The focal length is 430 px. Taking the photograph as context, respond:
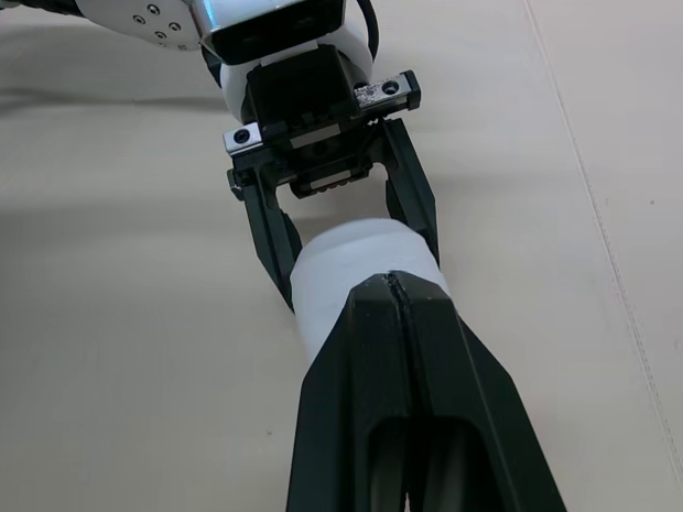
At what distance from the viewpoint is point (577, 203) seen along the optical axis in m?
0.260

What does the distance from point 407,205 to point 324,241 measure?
5.3 cm

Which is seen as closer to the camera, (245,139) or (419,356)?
(419,356)

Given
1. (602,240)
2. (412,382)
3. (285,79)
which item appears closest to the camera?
(412,382)

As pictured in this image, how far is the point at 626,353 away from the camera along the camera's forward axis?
0.214 m

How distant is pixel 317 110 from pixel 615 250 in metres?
0.192

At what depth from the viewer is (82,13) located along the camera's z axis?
25.1 centimetres

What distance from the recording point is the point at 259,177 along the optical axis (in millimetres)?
179

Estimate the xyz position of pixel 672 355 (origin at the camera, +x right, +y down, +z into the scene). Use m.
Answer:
(0.168, 0.050, 0.213)

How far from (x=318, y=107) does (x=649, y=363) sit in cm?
20.3

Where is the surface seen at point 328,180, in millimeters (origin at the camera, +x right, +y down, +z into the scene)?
(-6, -36, 204)

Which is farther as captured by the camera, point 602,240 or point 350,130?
point 602,240

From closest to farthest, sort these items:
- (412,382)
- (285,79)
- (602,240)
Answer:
(412,382) → (285,79) → (602,240)

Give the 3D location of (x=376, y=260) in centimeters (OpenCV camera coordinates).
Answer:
(1.0, 0.1, 12.6)

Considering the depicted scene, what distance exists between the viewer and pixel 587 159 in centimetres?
27.6

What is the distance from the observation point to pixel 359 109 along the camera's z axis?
17.0 cm

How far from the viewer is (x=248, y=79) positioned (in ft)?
0.570

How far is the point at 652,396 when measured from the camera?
203 mm

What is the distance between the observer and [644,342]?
0.216 m

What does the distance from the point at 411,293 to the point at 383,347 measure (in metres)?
0.014

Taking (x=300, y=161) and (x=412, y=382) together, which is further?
(x=300, y=161)

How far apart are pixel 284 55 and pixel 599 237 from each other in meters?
0.203
